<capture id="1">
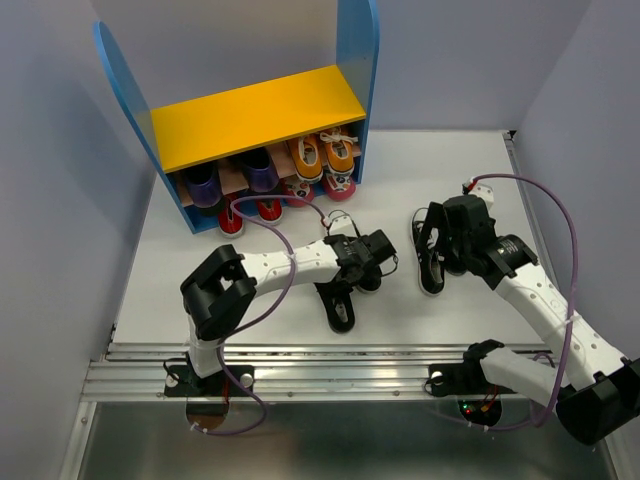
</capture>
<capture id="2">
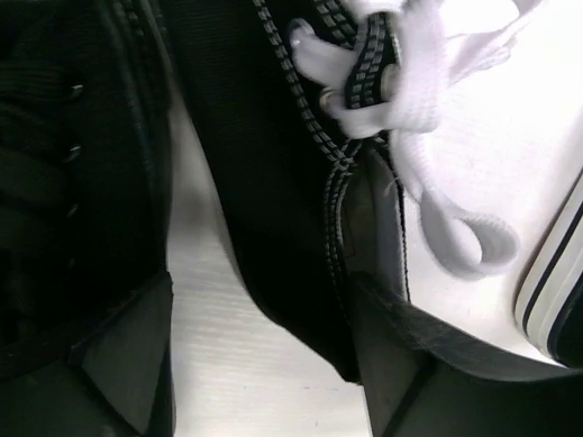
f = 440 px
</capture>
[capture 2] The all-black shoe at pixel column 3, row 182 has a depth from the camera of 106 mm.
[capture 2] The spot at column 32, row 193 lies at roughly 109 mm from the camera.
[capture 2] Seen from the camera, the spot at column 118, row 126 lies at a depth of 126 mm.
